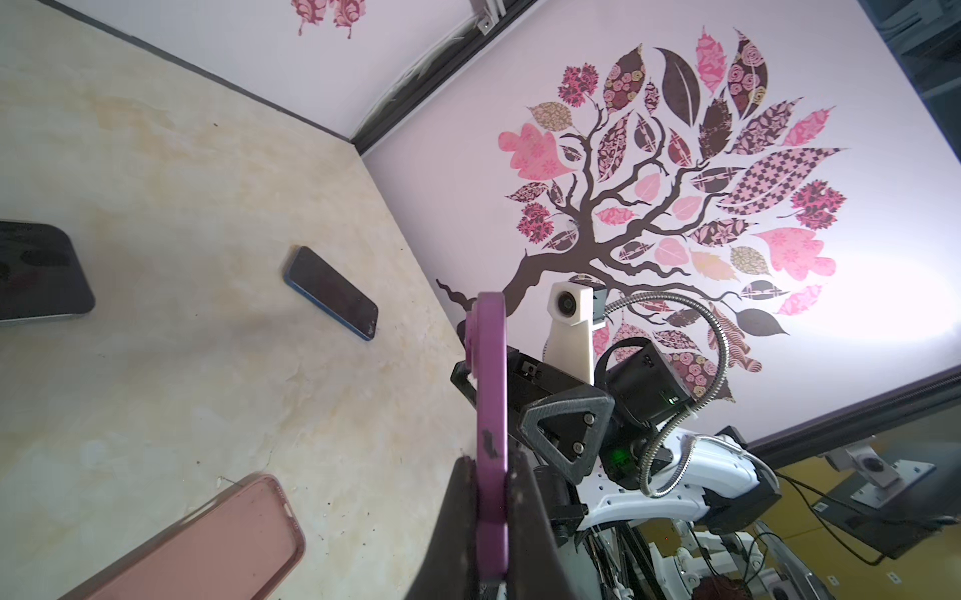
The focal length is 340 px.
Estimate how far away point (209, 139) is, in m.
0.424
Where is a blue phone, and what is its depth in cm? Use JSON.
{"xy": [331, 293], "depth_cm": 46.7}
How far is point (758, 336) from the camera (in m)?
0.674
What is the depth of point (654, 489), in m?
0.376
